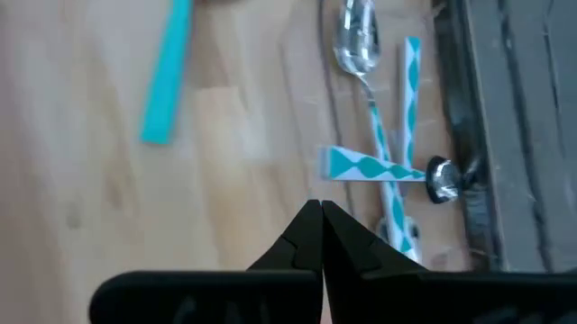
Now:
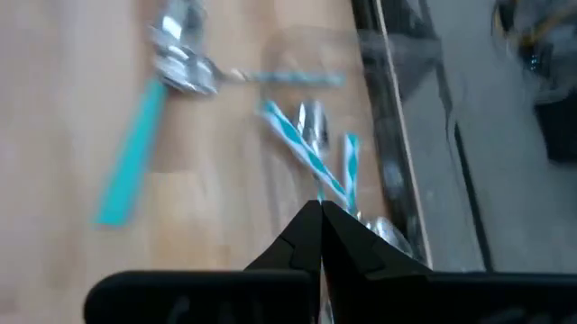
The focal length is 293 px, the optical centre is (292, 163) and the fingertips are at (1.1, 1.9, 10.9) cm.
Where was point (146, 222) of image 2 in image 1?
[191, 142]
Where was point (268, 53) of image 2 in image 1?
out of view
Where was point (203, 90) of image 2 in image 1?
out of view
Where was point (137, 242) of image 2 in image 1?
[184, 164]
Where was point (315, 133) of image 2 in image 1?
[365, 34]
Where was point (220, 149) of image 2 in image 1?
[261, 58]
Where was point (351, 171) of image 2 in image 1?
[411, 80]
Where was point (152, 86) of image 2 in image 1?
out of view
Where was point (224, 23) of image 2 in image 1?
out of view
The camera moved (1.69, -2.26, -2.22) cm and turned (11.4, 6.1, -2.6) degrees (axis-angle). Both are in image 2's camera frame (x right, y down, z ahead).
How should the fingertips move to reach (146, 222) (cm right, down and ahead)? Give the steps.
Match in image 1: (191, 142)
Lens distortion: small
Without the rotation = (191, 142) rotated by (-11.4, -6.1, 2.6) degrees = (154, 195)
Parallax in y = 195 - 222 = -27 px
Pixels from centre = 195 - 163 = 32 px
Depth = (focal length * move down - pixels from centre * move ahead) / parallax = (293 * (-2.26) - 32 * (-2.22)) / (-27) = (-662.18 - (-71.04)) / (-27) = -591.14 / (-27) = 21.9 cm
Right of the camera = (x - centre x) * depth / focal length = (146 - 292) * 21.9 / 293 = -10.9 cm
Down from the camera = (y - centre y) * depth / focal length = (222 - 163) * 21.9 / 293 = 4.4 cm
From the fingertips = (right, down, depth) - fingertips = (-10.9, 4.4, 21.9) - (1.1, 1.9, 10.9) = (-12.0, 2.5, 11.0) cm
Would closing now pinch that exact spot? no
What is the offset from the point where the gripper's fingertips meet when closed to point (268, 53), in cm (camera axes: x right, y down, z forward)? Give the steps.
Match in image 1: out of view, so can't triangulate
Estimated depth ≈ 28.0 cm
Right of the camera = (x - centre x) * depth / focal length = (268 - 292) * 28.0 / 293 = -2.3 cm
Down from the camera = (y - centre y) * depth / focal length = (53 - 163) * 28.0 / 293 = -10.5 cm
From the fingertips = (right, down, depth) - fingertips = (-2.3, -10.5, 28.0) - (1.1, 1.9, 10.9) = (-3.4, -12.4, 17.1) cm
Would closing now pinch that exact spot? no
